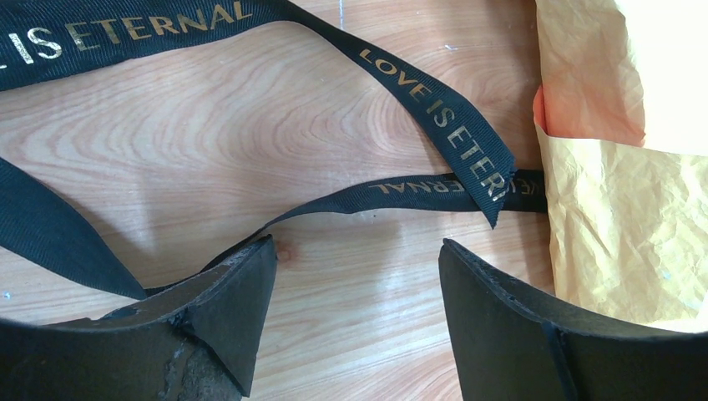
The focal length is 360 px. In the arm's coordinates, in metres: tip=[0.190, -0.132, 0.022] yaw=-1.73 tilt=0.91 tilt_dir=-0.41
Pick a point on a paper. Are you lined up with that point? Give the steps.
Paper: at (620, 98)
Spot straight below the gripper: (346, 241)
Error right in the image ~ 0.096 m
Error up in the image ~ 0.061 m
Image right, in the arm's axes = (cos(yaw), sin(yaw)) = (cos(-1.73), sin(-1.73)) = (-0.159, -0.987)
Image up, in the arm's axes = (-sin(yaw), cos(yaw)) = (0.987, -0.159)
Move = error right * image right + error up * image up = 0.096 * (-0.159, -0.987) + 0.061 * (0.987, -0.159) = (0.045, -0.104) m
Goal = tip + move = (0.190, -0.132) + (0.045, -0.104) = (0.235, -0.236) m
Length of the move = sqrt(0.045**2 + (-0.104)**2) = 0.113 m
Lined up (within 0.02 m)? 0.113 >= 0.02, so no
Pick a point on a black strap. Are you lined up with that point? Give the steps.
Black strap: at (72, 38)
Spot straight below the gripper: (346, 241)
Error right in the image ~ -0.101 m
Error up in the image ~ 0.073 m
Image right, in the arm's axes = (cos(yaw), sin(yaw)) = (cos(-1.73), sin(-1.73)) = (-0.159, -0.987)
Image up, in the arm's axes = (-sin(yaw), cos(yaw)) = (0.987, -0.159)
Move = error right * image right + error up * image up = -0.101 * (-0.159, -0.987) + 0.073 * (0.987, -0.159) = (0.088, 0.088) m
Goal = tip + move = (0.190, -0.132) + (0.088, 0.088) = (0.278, -0.044) m
Length of the move = sqrt(0.088**2 + 0.088**2) = 0.124 m
Lined up (within 0.02 m)? 0.124 >= 0.02, so no
